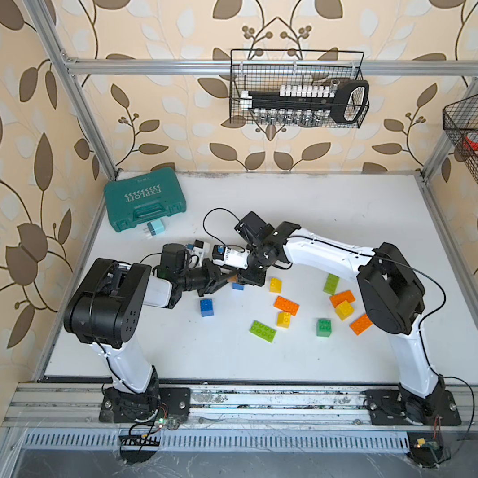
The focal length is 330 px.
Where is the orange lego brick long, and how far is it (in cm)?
(282, 303), 90.7 cm
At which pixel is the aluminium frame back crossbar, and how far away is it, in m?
(74, 66), 0.923 m
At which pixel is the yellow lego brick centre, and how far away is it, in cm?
(282, 321), 86.2 cm
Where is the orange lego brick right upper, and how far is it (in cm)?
(339, 298), 91.2 cm
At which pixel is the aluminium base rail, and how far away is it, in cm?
(26, 406), 76.6 cm
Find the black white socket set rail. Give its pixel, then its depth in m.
(346, 101), 0.848 m
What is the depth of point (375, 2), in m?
0.816
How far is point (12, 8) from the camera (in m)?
0.769
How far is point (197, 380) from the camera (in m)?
0.805
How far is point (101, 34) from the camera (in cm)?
88.7
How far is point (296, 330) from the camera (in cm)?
87.1
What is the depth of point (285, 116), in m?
0.896
